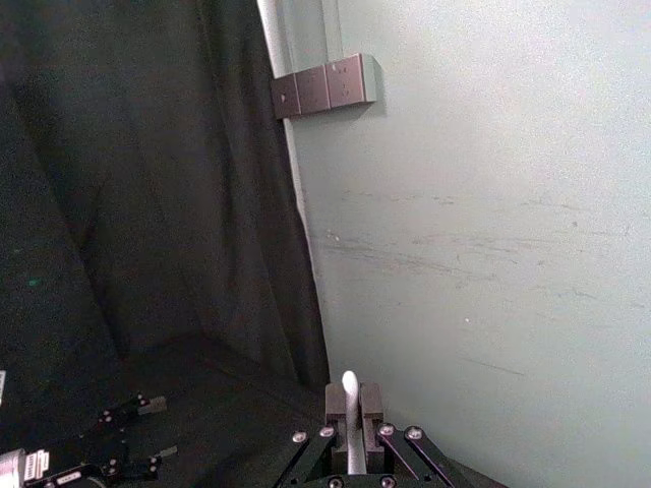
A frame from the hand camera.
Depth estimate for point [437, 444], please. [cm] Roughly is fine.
94 cm
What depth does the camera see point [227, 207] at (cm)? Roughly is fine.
96 cm
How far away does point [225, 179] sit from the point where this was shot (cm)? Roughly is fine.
94 cm
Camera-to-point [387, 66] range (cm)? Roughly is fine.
75 cm
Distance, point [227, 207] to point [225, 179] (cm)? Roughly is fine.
7 cm
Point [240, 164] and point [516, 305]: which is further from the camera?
point [240, 164]
